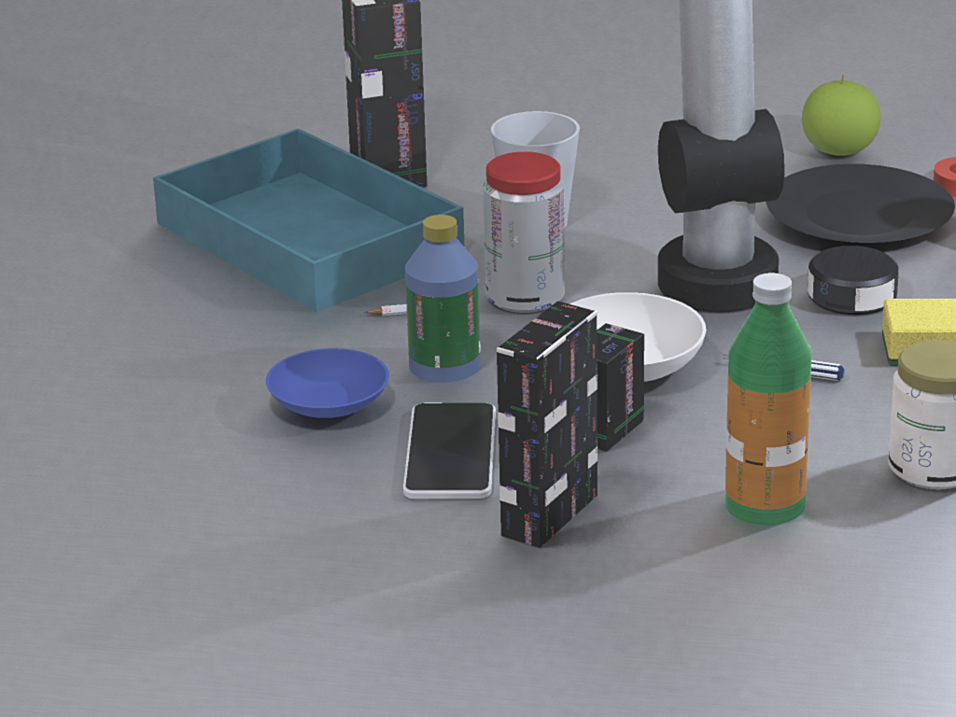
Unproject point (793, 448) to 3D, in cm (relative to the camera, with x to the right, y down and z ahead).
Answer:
(25.4, 7.3, 205.1)

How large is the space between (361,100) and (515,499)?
0.700 meters

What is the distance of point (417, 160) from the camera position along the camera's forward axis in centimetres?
266.3

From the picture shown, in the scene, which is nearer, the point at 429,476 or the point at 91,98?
the point at 429,476

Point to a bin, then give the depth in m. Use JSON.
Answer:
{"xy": [302, 217], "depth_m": 2.616}

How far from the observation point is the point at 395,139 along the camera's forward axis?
2645 mm

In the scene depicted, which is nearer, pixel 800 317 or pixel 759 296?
pixel 759 296

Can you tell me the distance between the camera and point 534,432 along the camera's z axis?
6.585 ft

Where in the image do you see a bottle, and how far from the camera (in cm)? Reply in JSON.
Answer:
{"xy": [767, 410], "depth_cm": 202.9}

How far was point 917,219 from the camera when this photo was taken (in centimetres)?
256.6

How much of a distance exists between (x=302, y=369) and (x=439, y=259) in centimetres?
16.4

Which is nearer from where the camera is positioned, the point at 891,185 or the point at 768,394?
the point at 768,394

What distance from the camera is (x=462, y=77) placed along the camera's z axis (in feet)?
9.675

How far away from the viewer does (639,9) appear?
3128mm

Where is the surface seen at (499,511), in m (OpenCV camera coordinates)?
(0.018, 0.126, 2.109)

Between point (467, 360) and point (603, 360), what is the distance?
0.192 meters

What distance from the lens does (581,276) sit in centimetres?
248.7

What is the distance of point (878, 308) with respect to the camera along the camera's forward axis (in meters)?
2.400

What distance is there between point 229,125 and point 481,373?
2.141 feet
